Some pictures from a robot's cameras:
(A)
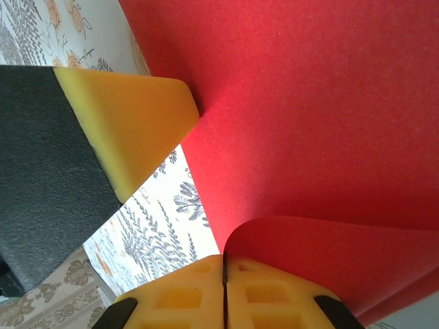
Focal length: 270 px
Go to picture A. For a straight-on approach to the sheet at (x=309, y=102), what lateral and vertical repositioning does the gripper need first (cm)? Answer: Right: 1.9 centimeters / up: 5.8 centimeters
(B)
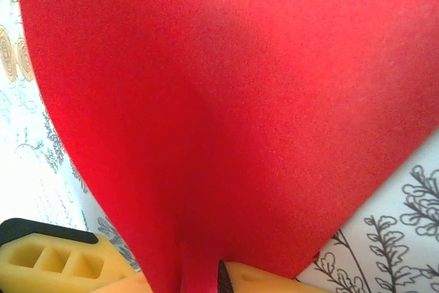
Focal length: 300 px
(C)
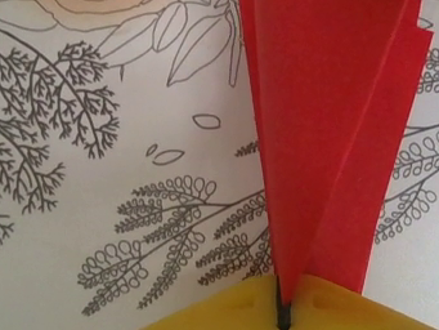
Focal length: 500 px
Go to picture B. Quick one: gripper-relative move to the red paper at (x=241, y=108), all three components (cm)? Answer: Right: 0.9 centimeters / up: 5.4 centimeters / back: 0.1 centimeters
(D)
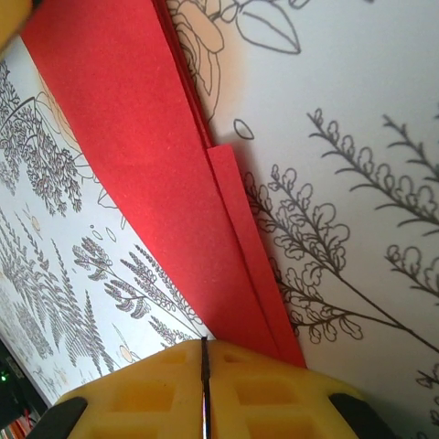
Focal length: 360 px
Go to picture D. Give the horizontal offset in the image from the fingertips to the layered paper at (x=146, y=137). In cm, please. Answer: Left: 1.4 centimeters
